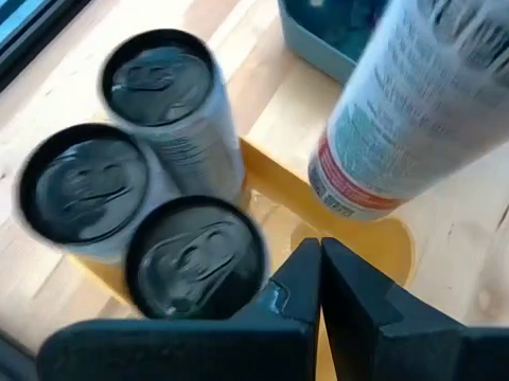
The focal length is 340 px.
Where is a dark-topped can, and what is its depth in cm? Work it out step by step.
Pixel: (161, 84)
Opposite edges: (152, 146), (222, 79)
Size in the image = √((222 − 152)² + (146 − 79)²) = 97 px
Real size ≈ 4.4 cm
Distance from the camera = focal length × real size ÷ size in the image = 340 × 4.4 ÷ 97 = 15.4 cm
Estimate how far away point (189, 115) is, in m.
0.148
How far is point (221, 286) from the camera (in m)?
0.129
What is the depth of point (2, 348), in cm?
25.6
